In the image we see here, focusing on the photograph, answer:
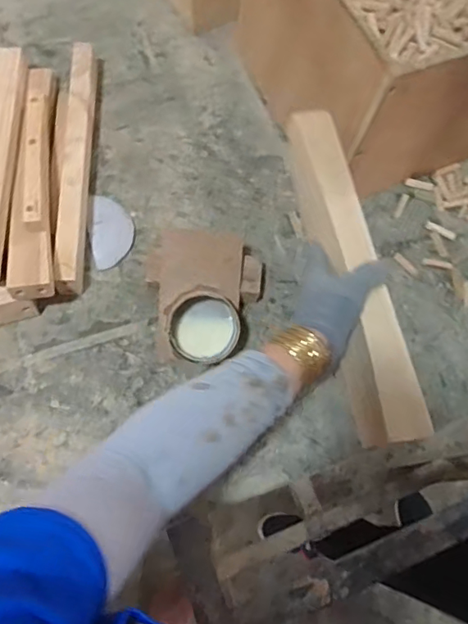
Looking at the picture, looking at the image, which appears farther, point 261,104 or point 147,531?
point 261,104

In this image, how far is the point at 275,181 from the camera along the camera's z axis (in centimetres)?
74.9

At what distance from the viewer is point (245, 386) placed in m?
0.414

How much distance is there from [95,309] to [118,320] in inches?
1.31

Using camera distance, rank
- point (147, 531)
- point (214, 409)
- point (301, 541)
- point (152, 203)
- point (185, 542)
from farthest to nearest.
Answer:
point (301, 541) → point (152, 203) → point (185, 542) → point (214, 409) → point (147, 531)

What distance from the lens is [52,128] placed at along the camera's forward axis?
71.4cm

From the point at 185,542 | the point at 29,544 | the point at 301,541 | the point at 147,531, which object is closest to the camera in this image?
the point at 29,544

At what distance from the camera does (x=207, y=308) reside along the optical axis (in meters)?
0.627

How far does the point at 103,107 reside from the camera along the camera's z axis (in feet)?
2.520

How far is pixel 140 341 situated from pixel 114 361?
0.134ft

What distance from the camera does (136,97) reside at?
2.571ft

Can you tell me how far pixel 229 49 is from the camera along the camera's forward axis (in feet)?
2.744

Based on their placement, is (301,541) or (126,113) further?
(301,541)

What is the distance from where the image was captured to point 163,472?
35.7 cm

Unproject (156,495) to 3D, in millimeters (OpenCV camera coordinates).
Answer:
(-54, 128, 351)

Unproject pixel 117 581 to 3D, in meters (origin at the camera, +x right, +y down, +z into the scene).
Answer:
(-0.075, 0.173, 0.320)

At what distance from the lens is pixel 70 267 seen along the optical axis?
621mm

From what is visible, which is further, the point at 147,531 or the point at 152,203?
the point at 152,203

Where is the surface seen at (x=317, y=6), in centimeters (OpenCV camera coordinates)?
(9.3, -34.2, 59.1)

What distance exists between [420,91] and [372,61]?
6.6 cm

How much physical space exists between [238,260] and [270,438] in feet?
0.726

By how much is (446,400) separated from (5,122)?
662 millimetres

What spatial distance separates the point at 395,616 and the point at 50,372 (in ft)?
3.749
